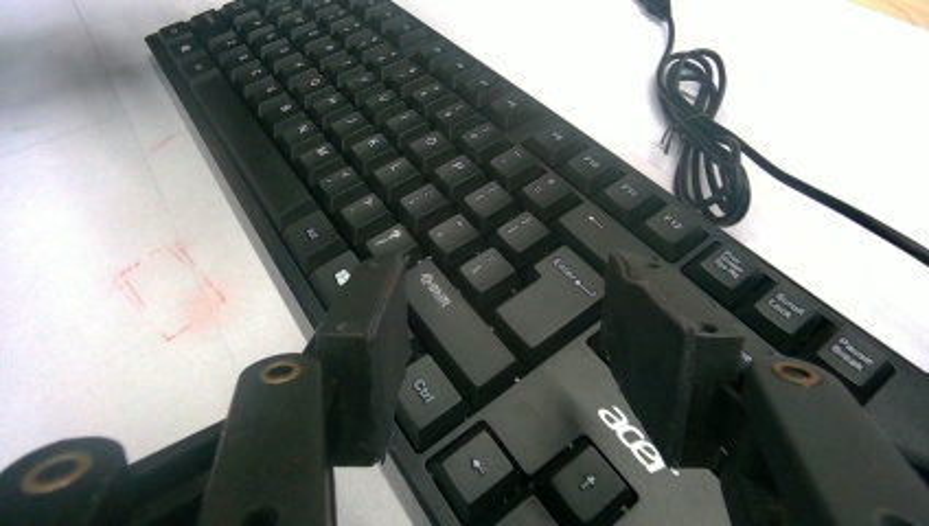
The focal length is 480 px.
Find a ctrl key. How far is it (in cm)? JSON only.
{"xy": [430, 410], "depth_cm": 12.7}
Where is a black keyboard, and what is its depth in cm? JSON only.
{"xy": [384, 150], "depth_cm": 19.0}
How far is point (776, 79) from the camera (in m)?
0.246
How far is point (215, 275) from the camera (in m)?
0.182
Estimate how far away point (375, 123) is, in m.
0.206
